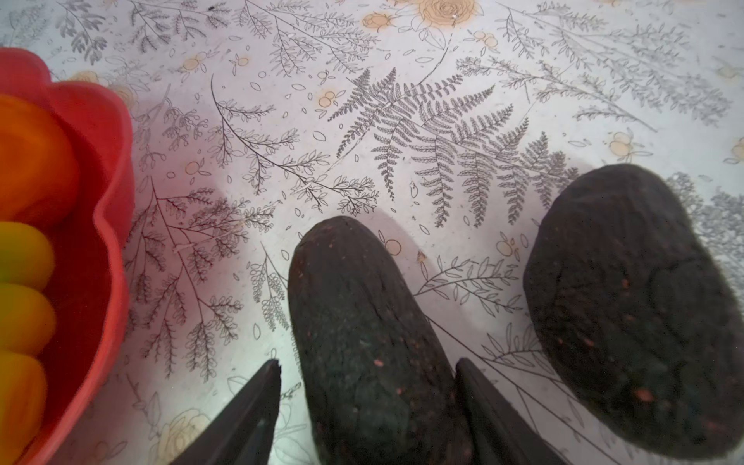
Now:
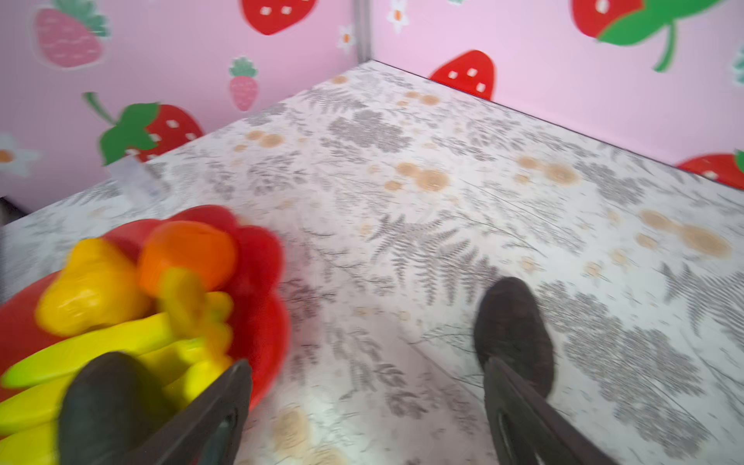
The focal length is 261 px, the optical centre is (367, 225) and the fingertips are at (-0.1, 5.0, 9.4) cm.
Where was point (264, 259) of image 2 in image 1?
[96, 149]
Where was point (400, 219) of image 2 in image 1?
[388, 78]
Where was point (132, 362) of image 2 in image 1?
out of view
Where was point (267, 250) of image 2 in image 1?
[99, 131]
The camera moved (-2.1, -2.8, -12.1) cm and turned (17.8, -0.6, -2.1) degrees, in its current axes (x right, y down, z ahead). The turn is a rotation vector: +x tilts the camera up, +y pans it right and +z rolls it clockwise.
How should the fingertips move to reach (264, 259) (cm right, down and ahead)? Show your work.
In image 1: (96, 149)
Lens distortion: small
Corrected for the turn = (96, 149) rotated by (-17.8, 0.6, 2.1) degrees = (115, 223)
Shift in x = 115 - 264 = -149 px
Pixels from centre = 115 - 367 = -252 px
Depth = (focal length * move right - pixels from centre * move ahead) / shift = (261 * (-2.1) - (-252) * (-12.1)) / (-149) = (-548.1 - 3049.2) / (-149) = -3597.3 / (-149) = 24.1 cm
Right of the camera ~ -9.6 cm
Down from the camera ~ 2.9 cm
From the fingertips = (right, down, depth) - fingertips = (-9.6, 2.9, 24.1) - (-0.1, 5.0, 9.4) = (-9.5, -2.1, 14.7) cm
If I closed now, would that point be between the fingertips? no
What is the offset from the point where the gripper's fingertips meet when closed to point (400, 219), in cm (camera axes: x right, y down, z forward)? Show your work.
In image 1: (388, 78)
Lens distortion: small, but non-square pixels can throw off triangulation
Depth by eye ~ 32.1 cm
Right of the camera = (x - centre x) * depth / focal length = (400 - 367) * 32.1 / 261 = 4.1 cm
Down from the camera = (y - centre y) * depth / focal length = (219 - 225) * 32.1 / 261 = -0.7 cm
From the fingertips = (right, down, depth) - fingertips = (4.1, -0.7, 32.1) - (-0.1, 5.0, 9.4) = (4.2, -5.7, 22.7) cm
If I closed now, would that point be between the fingertips? no
